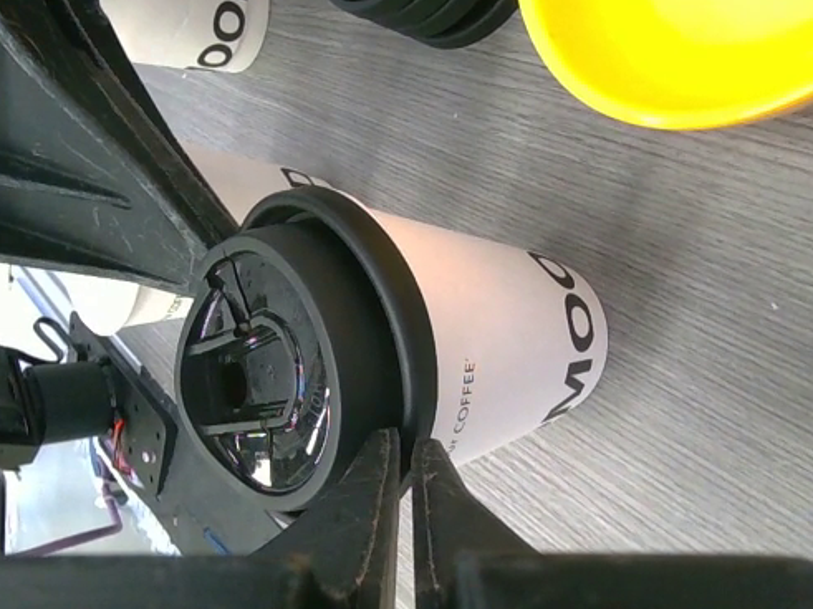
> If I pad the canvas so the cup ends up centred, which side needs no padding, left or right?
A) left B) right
B)
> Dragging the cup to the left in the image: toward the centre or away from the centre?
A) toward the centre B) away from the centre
B)
